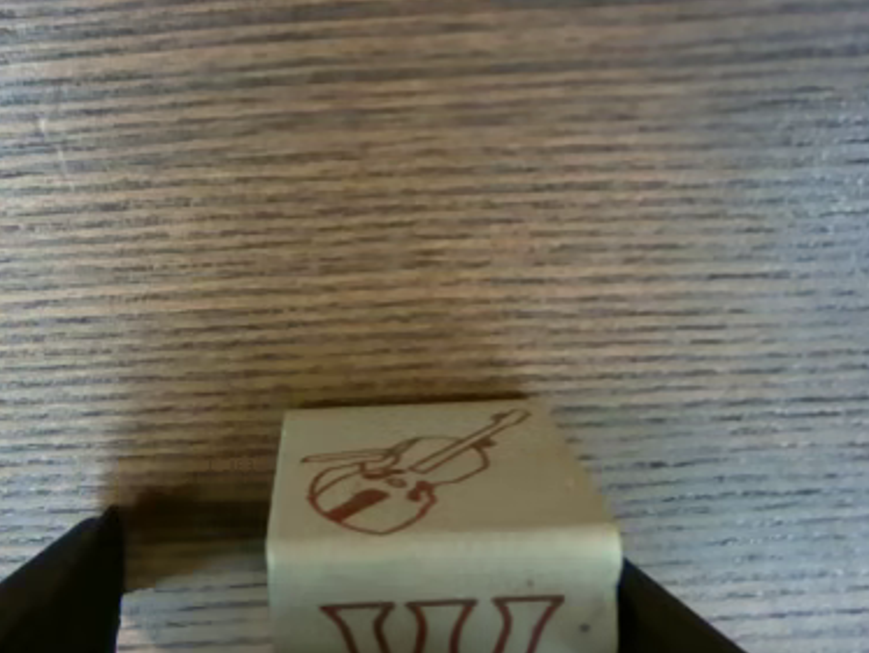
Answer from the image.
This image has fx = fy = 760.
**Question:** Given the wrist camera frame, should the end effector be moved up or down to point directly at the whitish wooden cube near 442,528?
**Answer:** up

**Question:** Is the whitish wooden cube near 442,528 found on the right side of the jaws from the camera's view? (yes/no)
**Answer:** yes

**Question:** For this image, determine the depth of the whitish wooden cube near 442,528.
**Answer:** 7.0 centimetres

